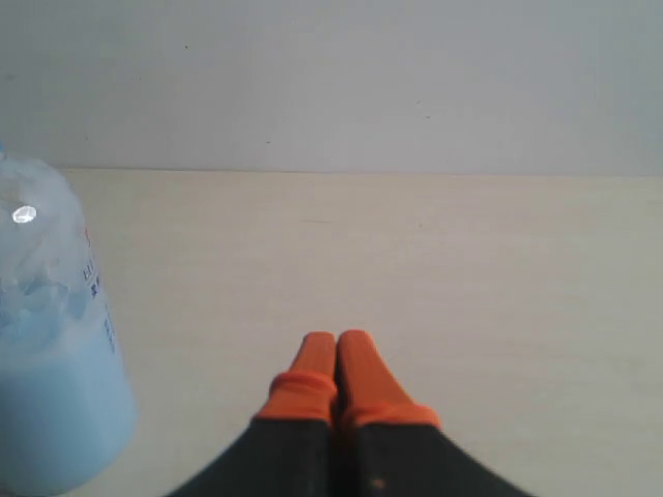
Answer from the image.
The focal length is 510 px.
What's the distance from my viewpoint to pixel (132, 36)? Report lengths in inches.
23.5 in
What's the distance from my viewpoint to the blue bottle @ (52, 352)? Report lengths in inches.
10.1 in
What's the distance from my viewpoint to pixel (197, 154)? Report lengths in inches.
26.5 in
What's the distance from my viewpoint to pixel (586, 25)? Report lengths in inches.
22.3 in
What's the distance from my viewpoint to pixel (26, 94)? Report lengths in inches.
25.2 in
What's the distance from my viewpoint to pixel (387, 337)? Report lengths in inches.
16.0 in
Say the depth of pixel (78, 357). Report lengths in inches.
10.3 in
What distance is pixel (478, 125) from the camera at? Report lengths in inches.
25.0 in
